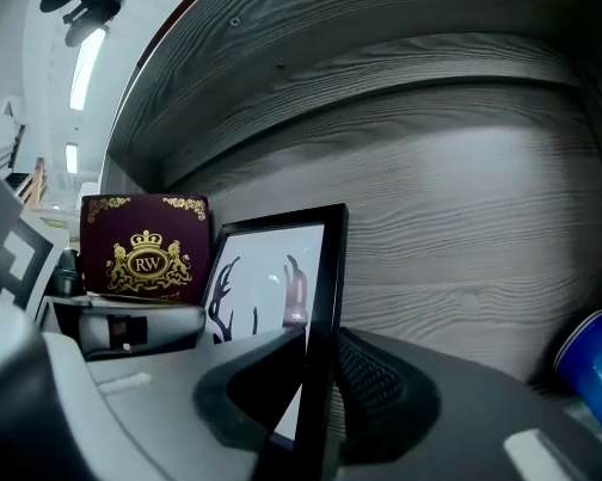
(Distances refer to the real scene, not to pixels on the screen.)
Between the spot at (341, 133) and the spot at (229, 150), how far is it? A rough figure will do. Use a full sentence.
A string stretched from the spot at (229, 150) to the spot at (341, 133) would measure 14 centimeters.
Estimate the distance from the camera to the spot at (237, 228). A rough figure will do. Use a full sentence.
The camera depth at the spot at (237, 228) is 18 centimeters.
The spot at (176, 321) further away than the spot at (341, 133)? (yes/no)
no
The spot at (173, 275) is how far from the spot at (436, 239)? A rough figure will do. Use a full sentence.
The distance of the spot at (436, 239) from the spot at (173, 275) is about 27 centimeters.
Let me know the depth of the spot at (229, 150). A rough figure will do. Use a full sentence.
The distance between the lens and the spot at (229, 150) is 21 centimeters.
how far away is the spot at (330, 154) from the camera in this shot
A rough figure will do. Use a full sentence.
From the lens, the spot at (330, 154) is about 15 centimeters away.
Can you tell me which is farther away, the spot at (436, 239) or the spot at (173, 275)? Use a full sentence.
Comparing how far the spot at (436, 239) and the spot at (173, 275) are from the camera, the farther is the spot at (173, 275).
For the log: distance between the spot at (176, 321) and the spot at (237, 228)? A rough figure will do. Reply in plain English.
Straight-line distance, the spot at (176, 321) to the spot at (237, 228): 10 centimeters.
